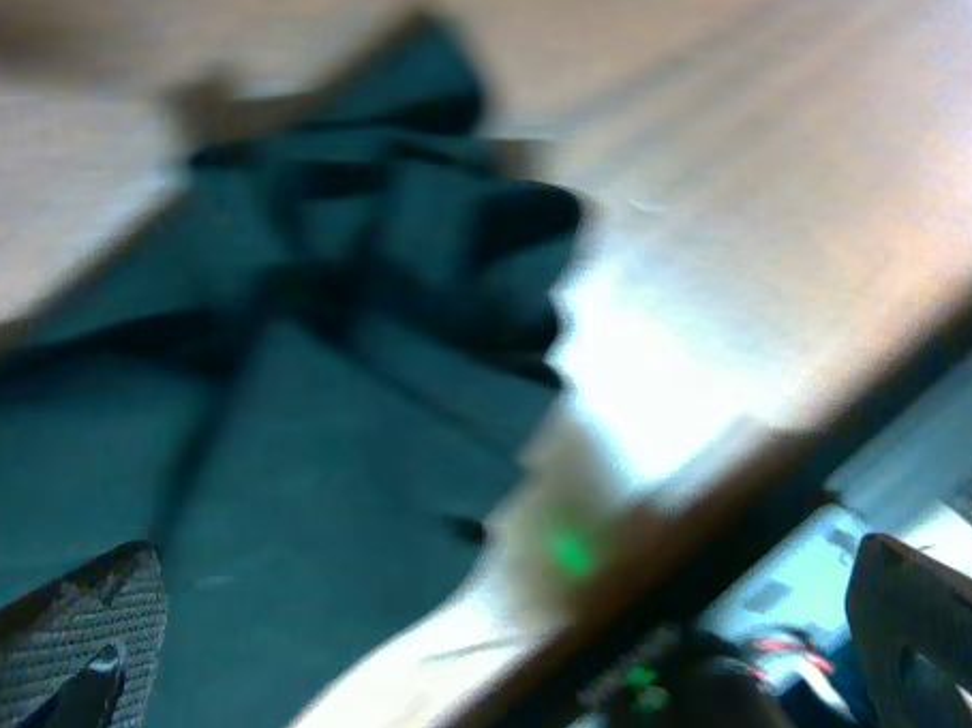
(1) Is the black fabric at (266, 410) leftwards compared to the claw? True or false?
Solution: true
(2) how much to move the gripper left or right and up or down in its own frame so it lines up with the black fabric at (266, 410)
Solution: You'd move 6.4 centimeters left and 2.4 centimeters down.
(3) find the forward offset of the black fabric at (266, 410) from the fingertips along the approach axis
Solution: That'd be 9.1 centimeters.
